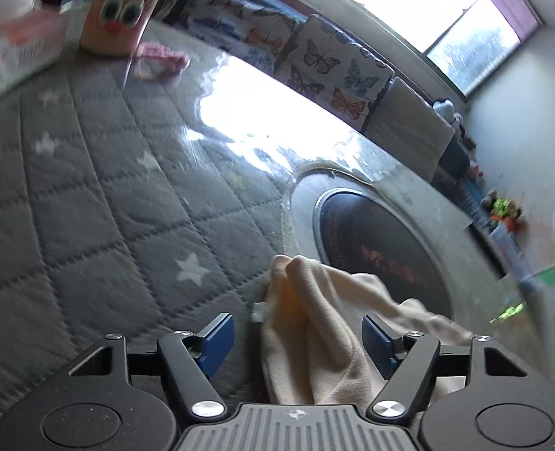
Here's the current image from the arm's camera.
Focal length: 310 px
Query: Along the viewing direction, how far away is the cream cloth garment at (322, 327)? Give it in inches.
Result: Around 6.2in.
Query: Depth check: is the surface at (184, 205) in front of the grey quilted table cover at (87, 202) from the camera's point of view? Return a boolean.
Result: False
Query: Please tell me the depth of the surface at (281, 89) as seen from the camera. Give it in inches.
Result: Its depth is about 19.5in.
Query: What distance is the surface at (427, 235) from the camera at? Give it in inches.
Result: Looks like 18.0in.
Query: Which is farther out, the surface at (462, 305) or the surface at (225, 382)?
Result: Probably the surface at (462, 305).
